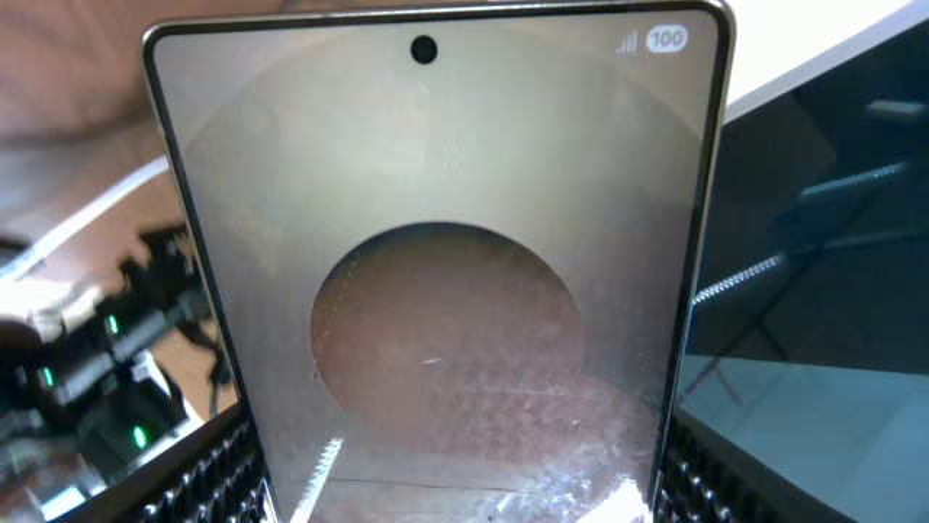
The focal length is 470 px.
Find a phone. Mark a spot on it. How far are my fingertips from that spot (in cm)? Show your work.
Where the fingertips would meet: at (463, 429), depth: about 9.5 cm
Phone: at (443, 159), depth: about 7.2 cm
Forward = object depth - fingertip depth = 7.2 - 9.5 = -2.3 cm
Right of the fingertips: about -0.3 cm
Down from the fingertips: about -4.9 cm
Straight-line distance = sqrt(forward^2 + right^2 + down^2) = sqrt((-2.3)^2 + (-0.3)^2 + (-4.9)^2) = 5.4 cm
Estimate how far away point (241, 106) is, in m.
0.07
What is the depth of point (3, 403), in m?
0.36
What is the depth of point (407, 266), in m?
0.08
